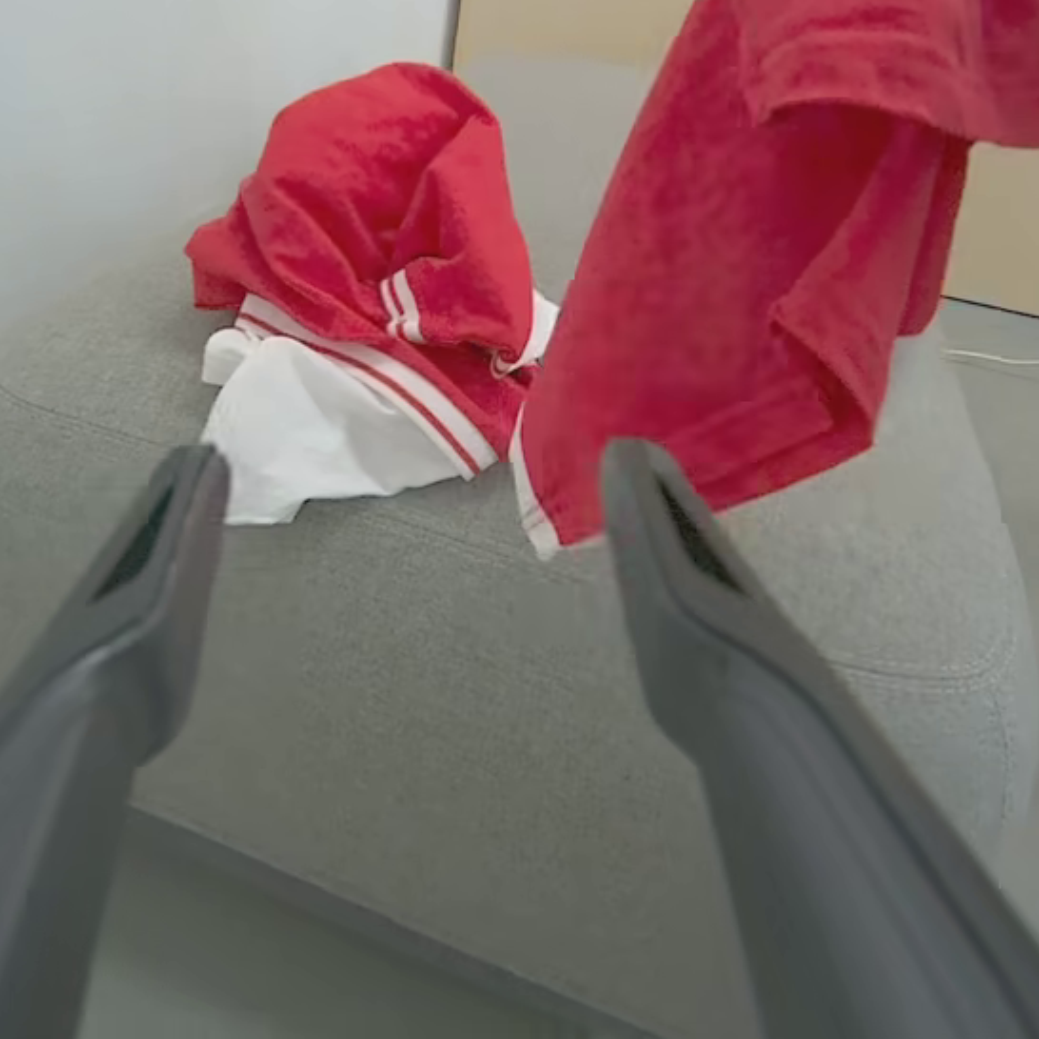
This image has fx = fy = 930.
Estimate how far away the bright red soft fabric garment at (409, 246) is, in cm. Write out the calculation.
Physical size ~ 14.1 cm
Opposite edges: (338, 359), (492, 117)
Size in the image = sqrt((492 - 338)**2 + (359 - 117)**2) = 287 px
Depth = focal length * physical size / size in the image = 930 * 14.1 / 287 = 45.7 cm
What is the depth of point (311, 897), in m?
0.544
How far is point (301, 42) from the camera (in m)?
1.114
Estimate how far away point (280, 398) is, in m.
0.406
